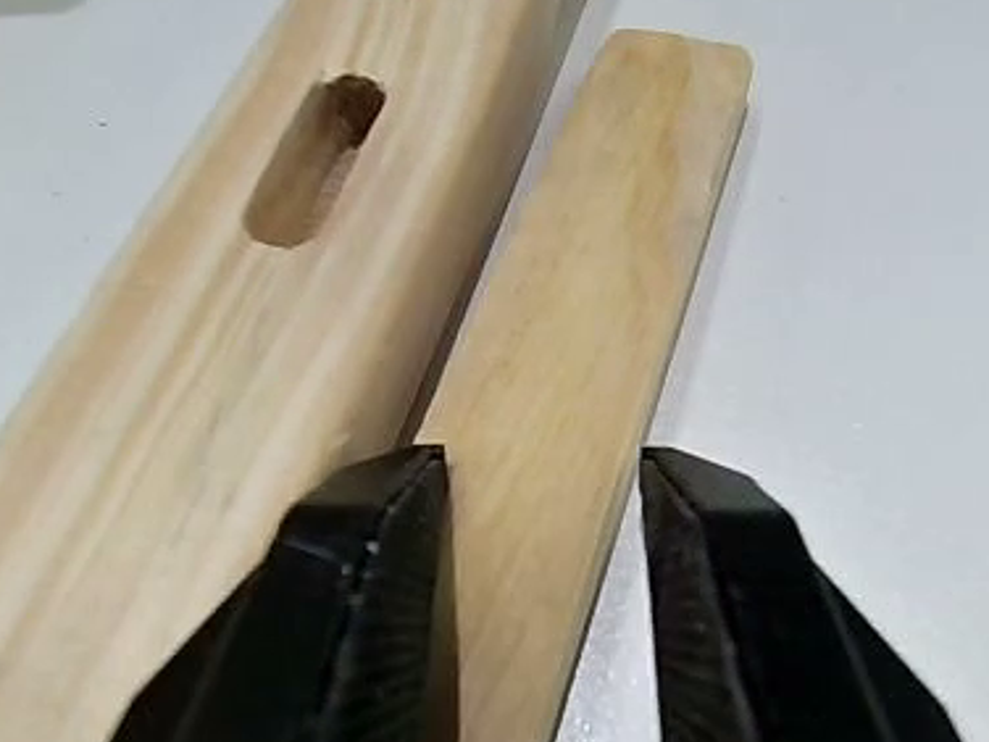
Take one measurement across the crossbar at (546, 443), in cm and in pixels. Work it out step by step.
Real size ≈ 2.8 cm
Edges: (430, 407), (633, 471)
Size in the image = sqrt((633 - 430)^2 + (471 - 407)^2) = 213 px
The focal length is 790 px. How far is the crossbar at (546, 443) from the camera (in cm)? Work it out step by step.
Distance = focal length * real size / size in the image = 790 * 2.8 / 213 = 10.4 cm
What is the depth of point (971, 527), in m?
0.101
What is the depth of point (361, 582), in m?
0.068
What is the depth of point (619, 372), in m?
0.106
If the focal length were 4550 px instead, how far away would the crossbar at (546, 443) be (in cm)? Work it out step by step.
Distance = focal length * real size / size in the image = 4550 * 2.8 / 213 = 59.8 cm
